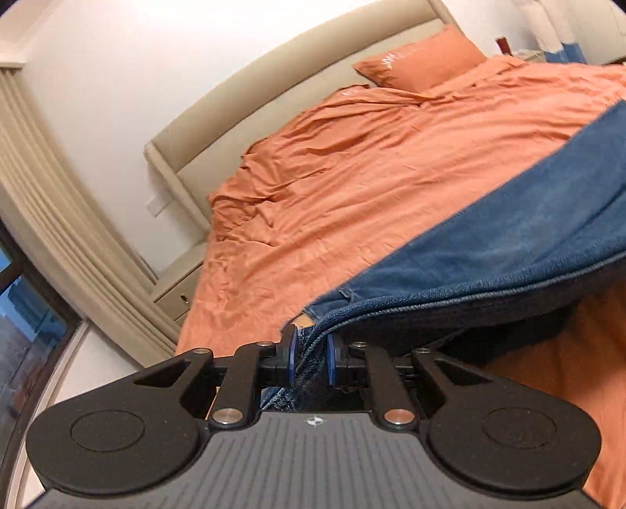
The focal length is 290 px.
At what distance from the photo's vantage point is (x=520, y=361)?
216 mm

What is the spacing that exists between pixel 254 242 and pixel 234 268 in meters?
0.104

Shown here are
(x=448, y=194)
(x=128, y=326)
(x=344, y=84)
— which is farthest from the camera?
(x=344, y=84)

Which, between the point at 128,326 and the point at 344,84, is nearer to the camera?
the point at 128,326

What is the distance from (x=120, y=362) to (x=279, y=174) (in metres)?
1.116

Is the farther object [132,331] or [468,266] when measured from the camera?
[132,331]

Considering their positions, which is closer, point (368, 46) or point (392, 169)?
point (392, 169)

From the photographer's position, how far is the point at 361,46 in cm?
119.0

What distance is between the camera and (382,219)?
539mm

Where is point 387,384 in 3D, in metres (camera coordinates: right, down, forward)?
(0.021, 0.035, 0.075)

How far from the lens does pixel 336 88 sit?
48.41 inches

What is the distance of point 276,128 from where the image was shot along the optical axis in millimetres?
1272

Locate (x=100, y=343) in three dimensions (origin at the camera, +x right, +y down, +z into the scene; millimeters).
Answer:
(-983, 382, 1024)

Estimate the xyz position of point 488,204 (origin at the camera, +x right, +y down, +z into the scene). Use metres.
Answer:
(0.278, -0.089, 0.401)

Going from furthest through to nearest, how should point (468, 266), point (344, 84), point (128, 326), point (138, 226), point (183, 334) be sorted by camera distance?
point (138, 226) → point (344, 84) → point (128, 326) → point (183, 334) → point (468, 266)

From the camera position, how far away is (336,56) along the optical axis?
1201 mm

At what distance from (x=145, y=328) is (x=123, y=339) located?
13.6cm

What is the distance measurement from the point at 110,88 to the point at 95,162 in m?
0.441

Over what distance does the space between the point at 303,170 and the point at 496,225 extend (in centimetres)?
76.2

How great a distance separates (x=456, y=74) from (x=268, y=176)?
98.4 centimetres

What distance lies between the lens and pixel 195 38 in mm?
1087

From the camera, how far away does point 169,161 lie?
51.30 inches

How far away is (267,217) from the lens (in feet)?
2.957
